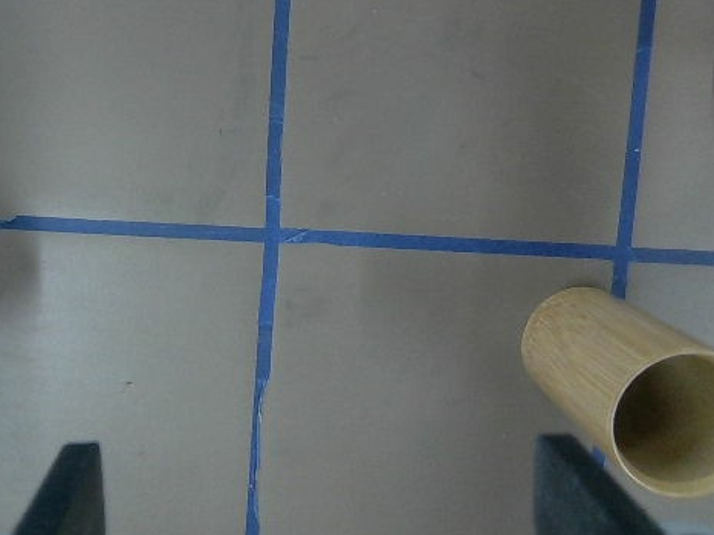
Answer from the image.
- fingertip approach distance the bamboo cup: 10.5 in
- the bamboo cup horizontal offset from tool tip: right by 9.2 in
